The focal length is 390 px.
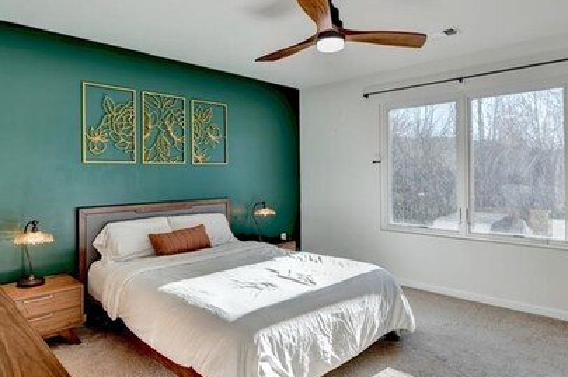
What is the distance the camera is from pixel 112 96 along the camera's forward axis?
3794 millimetres

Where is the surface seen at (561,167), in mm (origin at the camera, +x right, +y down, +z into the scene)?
(2505, -194, 3438)

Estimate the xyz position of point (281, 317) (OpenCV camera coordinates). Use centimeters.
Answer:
(-1, 74, 225)

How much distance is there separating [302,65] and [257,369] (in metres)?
3.28

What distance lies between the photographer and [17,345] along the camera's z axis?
3.74ft

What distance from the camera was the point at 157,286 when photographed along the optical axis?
2.79 m

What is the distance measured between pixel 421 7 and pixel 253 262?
244 cm

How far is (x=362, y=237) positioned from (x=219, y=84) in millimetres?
2599

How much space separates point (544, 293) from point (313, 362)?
2552 millimetres

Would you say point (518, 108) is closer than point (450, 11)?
No

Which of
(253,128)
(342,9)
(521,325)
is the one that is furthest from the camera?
(253,128)

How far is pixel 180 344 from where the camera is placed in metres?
2.32

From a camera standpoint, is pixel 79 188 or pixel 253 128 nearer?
pixel 79 188

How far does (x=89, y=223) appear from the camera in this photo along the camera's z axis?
3.62m

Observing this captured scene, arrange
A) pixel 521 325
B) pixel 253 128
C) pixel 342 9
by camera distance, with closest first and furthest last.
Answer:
1. pixel 342 9
2. pixel 521 325
3. pixel 253 128

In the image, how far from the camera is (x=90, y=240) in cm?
362

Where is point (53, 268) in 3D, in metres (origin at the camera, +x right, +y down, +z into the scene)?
(-2.02, 0.70, 3.48)

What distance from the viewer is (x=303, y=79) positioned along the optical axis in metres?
4.98

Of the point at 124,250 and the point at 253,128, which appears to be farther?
the point at 253,128

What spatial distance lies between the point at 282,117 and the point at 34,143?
3.05m

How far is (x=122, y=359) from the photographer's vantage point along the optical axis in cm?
290

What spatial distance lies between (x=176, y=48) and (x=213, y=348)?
2.84 metres

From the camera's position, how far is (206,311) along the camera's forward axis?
90.5 inches
